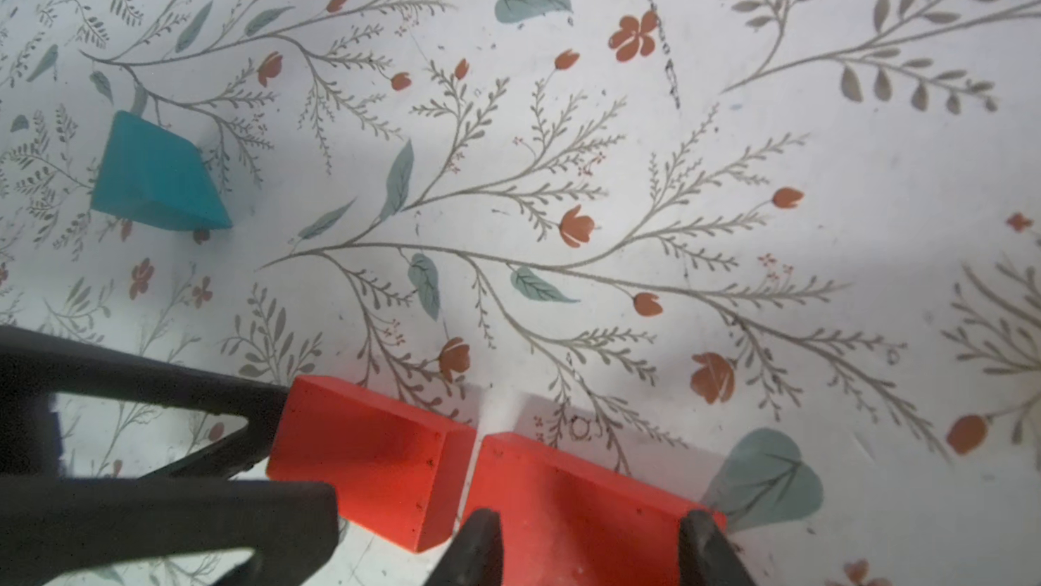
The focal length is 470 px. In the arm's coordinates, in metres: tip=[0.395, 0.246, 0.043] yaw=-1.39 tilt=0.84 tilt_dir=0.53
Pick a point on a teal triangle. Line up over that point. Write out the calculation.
Teal triangle: at (153, 179)
Going straight down, the gripper lands at: (606, 532)
Offset right in the image ≈ -0.179 m
Offset up in the image ≈ 0.105 m
Image right, in the arm's axes = (cos(yaw), sin(yaw)) = (cos(-1.39), sin(-1.39)) = (0.180, -0.984)
Image up, in the arm's axes = (-sin(yaw), cos(yaw)) = (0.984, 0.180)
Move = offset right × image right + offset up × image up = -0.179 × (0.180, -0.984) + 0.105 × (0.984, 0.180) = (0.071, 0.195) m
Goal = tip + move = (0.395, 0.246) + (0.071, 0.195) = (0.466, 0.441) m
Length of the move = √(0.071² + 0.195²) = 0.208 m
Already lined up (within 0.02 m)? 0.208 ≥ 0.02, so no
